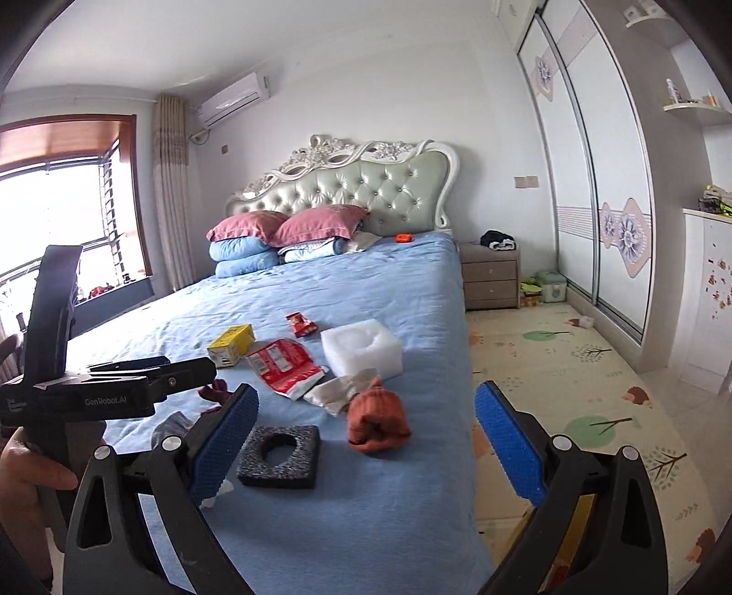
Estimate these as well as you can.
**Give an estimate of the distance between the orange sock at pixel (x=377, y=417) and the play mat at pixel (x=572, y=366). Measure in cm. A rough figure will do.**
123

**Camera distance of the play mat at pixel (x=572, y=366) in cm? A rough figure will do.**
100

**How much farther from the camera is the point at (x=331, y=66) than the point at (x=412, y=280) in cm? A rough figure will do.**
100

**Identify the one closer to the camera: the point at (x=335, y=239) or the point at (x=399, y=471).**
point at (x=399, y=471)

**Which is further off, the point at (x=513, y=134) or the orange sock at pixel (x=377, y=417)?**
point at (x=513, y=134)

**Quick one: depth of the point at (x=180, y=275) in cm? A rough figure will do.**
219

